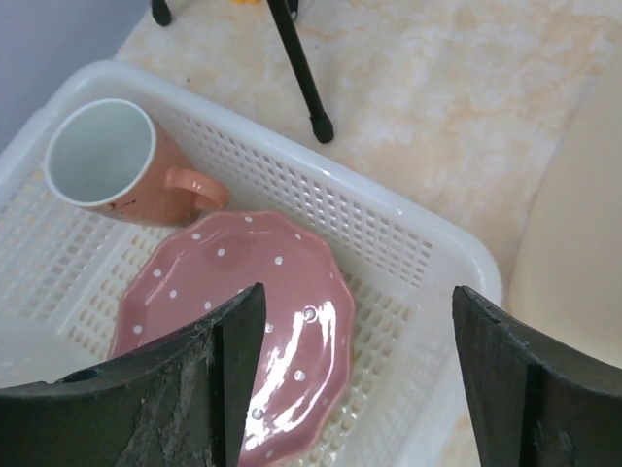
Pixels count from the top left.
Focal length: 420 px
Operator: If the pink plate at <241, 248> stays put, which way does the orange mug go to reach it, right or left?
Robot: right
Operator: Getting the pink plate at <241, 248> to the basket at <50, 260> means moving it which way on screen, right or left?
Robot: left
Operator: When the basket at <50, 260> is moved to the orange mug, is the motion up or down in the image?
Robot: up
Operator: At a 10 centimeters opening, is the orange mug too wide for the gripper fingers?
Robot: no
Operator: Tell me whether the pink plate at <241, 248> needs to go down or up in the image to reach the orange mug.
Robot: up
